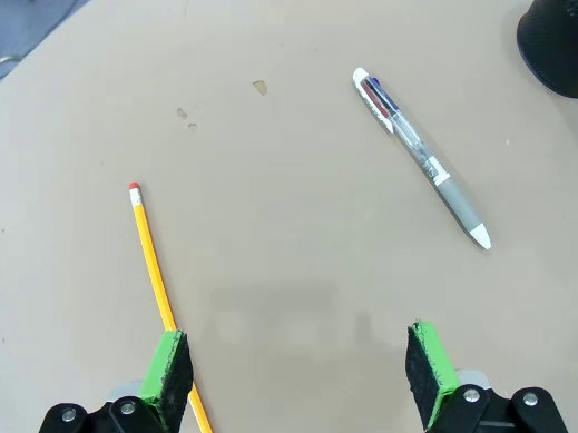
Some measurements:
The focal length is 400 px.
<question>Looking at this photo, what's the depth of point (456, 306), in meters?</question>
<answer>0.233</answer>
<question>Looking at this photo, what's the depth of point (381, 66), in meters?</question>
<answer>0.260</answer>
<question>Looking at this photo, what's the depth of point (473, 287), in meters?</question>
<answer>0.233</answer>
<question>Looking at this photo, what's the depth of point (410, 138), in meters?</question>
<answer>0.244</answer>
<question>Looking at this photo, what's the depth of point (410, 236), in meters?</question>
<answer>0.243</answer>
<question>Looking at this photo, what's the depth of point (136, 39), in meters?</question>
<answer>0.291</answer>
